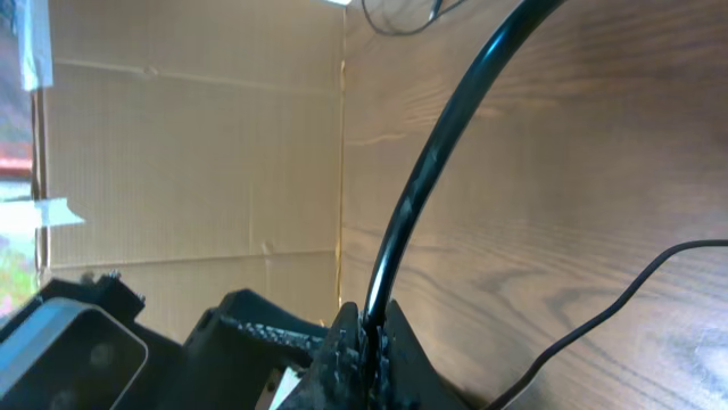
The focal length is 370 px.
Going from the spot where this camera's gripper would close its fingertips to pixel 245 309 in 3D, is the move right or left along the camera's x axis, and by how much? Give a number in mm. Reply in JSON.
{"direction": "left", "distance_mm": 58}

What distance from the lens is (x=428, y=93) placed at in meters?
0.595

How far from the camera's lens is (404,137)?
2.159 feet

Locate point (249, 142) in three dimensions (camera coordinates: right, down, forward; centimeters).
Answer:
(-24.8, -13.4, 82.5)

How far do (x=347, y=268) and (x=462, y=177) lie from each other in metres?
0.448

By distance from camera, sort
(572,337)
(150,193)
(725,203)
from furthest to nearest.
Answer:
(150,193) → (572,337) → (725,203)

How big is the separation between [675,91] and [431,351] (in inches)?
18.18

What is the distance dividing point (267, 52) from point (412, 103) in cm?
39.3

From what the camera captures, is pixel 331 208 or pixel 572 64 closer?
pixel 572 64

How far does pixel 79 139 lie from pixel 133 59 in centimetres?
18.7

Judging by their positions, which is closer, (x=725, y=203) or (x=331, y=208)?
(x=725, y=203)

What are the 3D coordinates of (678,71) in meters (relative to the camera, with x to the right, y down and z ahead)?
(0.254, -0.105, 0.292)

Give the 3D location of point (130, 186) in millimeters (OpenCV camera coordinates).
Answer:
(-462, -34, 735)

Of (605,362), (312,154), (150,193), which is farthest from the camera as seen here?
(312,154)

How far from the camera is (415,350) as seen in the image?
2.72 inches

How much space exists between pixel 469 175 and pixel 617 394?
288 mm

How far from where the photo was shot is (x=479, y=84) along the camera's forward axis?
0.081 m

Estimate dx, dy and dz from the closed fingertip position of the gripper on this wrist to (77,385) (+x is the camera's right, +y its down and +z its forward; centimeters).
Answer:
(-10.6, 3.4, 4.2)

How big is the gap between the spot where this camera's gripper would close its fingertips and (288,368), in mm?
130

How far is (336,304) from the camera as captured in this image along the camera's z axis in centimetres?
93.7

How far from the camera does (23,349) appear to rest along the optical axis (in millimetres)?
129

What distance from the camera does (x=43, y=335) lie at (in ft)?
0.435

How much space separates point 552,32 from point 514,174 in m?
0.158

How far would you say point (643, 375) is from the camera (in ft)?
1.034

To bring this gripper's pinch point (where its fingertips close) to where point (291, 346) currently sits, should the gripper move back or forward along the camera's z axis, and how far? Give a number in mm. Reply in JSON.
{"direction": "forward", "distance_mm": 92}

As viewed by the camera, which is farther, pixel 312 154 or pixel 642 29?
pixel 312 154

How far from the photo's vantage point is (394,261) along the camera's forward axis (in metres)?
0.090
